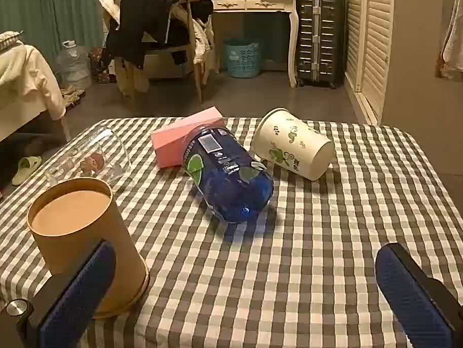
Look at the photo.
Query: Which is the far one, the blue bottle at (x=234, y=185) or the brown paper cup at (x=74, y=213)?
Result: The blue bottle is farther.
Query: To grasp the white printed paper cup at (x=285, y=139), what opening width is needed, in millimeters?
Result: 55mm or so.
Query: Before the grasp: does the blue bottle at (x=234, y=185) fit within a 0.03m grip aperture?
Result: no
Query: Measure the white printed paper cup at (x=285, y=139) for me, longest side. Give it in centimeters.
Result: I'd say 9.5cm.
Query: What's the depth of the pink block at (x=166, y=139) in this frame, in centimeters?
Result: I'd say 37.7cm.
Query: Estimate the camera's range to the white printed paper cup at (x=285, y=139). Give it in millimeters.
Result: 355mm from the camera.
